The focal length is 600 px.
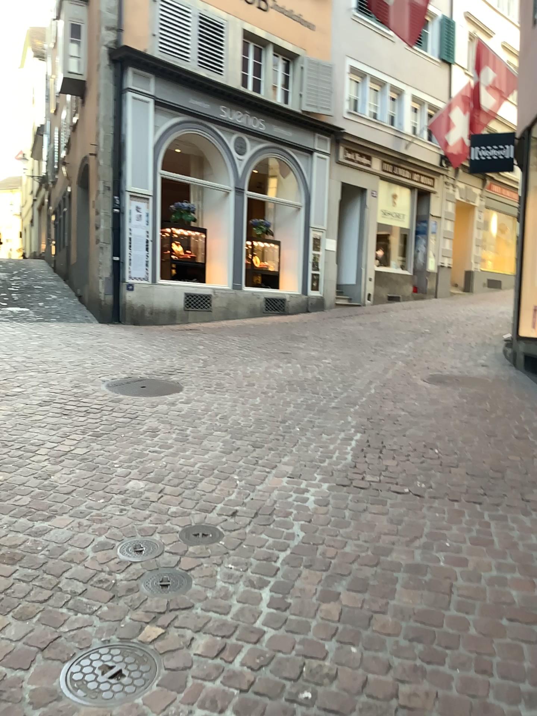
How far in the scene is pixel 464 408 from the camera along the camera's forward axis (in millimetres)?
4957

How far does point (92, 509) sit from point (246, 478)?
2.95 ft

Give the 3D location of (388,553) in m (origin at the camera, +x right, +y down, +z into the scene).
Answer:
(0.52, 0.87, 2.55)

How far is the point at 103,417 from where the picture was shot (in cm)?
435

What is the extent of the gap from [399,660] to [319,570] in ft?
1.91

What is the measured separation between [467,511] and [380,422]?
1.66 meters

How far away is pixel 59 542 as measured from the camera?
256 centimetres

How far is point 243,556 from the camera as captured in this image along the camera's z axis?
8.29ft

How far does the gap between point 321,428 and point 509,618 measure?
2.43m

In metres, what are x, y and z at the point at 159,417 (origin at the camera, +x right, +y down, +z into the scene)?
(-0.81, 0.50, 4.47)

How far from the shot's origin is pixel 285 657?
1.90 meters

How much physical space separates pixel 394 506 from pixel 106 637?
1.59 m

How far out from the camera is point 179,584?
90.8 inches

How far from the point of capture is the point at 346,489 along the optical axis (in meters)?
3.27

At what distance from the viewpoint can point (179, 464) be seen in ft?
11.7

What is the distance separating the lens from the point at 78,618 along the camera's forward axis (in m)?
2.08

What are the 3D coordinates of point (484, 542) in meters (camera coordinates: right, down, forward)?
(0.96, 0.85, 2.63)
